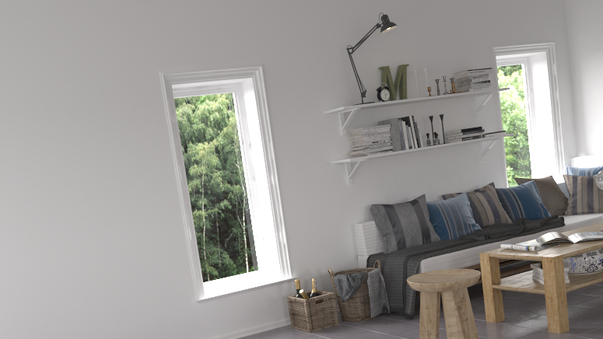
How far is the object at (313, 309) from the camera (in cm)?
534.7
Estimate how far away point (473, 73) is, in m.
6.16
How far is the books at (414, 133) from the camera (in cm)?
589.1
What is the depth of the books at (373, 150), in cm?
577.7
